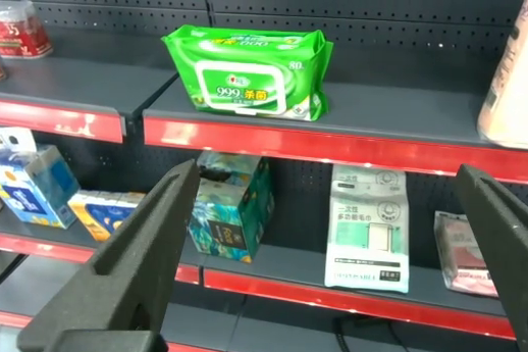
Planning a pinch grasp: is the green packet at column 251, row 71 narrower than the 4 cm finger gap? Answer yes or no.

no

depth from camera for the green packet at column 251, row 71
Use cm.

39.1 cm

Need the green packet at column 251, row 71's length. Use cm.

17.9 cm

